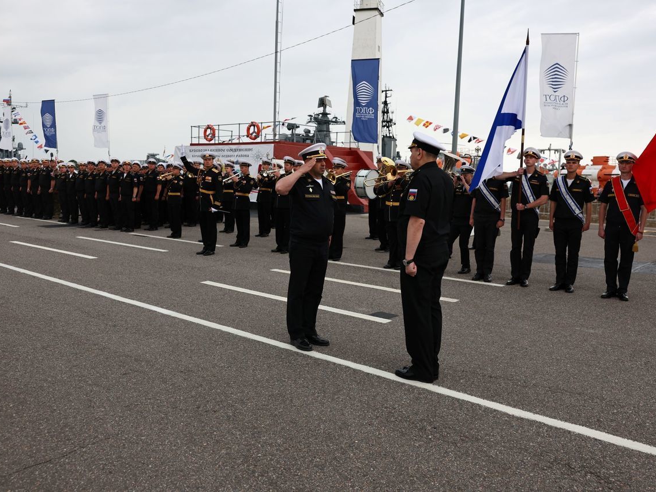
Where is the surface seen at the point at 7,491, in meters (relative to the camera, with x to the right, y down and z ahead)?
(-1.64, 1.26, 2.85)

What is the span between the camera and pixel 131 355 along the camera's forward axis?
494 cm

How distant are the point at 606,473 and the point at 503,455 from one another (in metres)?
0.55

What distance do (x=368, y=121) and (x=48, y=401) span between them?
14.4 metres

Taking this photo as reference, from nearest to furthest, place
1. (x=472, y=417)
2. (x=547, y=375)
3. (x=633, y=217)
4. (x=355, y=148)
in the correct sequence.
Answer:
(x=472, y=417)
(x=547, y=375)
(x=633, y=217)
(x=355, y=148)

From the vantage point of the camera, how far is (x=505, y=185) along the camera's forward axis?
29.7 ft

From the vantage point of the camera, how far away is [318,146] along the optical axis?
525 cm

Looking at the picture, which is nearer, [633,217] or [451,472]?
[451,472]

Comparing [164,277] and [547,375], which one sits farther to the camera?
[164,277]

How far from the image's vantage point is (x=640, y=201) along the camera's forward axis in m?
7.58

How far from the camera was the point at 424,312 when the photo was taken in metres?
4.30

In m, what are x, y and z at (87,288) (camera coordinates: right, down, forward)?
(-3.38, 0.60, 7.78)

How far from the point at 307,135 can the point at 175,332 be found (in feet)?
81.9

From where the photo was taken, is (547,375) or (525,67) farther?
(525,67)

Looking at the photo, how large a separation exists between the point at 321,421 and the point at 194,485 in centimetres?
100

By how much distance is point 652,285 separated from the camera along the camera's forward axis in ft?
28.2

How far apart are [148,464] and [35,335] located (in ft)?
10.1

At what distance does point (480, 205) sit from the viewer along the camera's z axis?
9.14m

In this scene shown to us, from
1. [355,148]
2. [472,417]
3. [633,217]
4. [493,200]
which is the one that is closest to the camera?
[472,417]

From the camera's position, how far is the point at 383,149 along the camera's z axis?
38.0 metres

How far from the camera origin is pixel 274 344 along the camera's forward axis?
532 centimetres

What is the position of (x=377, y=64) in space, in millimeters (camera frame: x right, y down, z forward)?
(1528, -5588, 16742)

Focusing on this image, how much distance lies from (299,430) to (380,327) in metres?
2.62
